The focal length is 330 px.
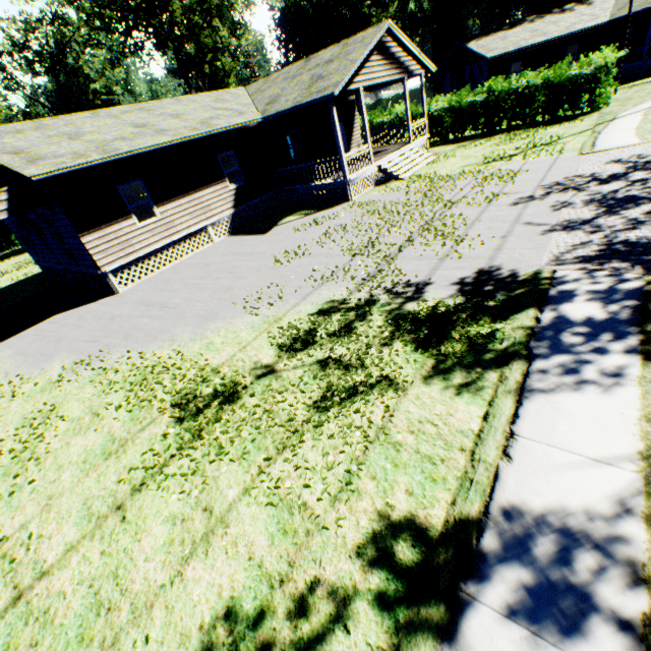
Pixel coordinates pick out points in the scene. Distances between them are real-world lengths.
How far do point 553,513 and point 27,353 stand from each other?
534 inches

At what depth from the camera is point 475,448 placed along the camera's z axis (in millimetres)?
3893

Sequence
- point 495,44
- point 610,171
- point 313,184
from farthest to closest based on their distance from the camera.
point 495,44 → point 313,184 → point 610,171

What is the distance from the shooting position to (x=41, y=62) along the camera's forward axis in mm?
44250

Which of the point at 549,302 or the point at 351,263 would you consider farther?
the point at 351,263

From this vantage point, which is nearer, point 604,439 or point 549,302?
point 604,439

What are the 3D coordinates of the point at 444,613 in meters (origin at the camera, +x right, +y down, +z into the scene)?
(0.98, 2.39, 2.70)

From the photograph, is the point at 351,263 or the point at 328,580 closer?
the point at 328,580

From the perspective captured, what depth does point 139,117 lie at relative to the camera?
49.4ft

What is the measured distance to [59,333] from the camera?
11.0 m

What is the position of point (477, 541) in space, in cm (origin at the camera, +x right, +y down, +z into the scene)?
(143, 203, 306)

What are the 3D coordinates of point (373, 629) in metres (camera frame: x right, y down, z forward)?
(0.42, 2.62, 2.81)

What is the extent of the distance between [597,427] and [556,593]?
188 centimetres

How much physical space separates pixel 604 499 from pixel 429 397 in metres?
2.10

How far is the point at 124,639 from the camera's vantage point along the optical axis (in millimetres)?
3215

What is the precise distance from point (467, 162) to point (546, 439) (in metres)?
17.2

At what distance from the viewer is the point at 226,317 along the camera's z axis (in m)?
8.73

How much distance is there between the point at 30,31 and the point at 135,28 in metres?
15.8

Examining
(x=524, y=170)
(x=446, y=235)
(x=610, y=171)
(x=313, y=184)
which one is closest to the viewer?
(x=446, y=235)

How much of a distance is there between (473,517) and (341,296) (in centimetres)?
561

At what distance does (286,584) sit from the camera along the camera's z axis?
10.7 ft

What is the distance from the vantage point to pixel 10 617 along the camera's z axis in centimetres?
366

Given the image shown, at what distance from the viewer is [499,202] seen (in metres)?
10.7
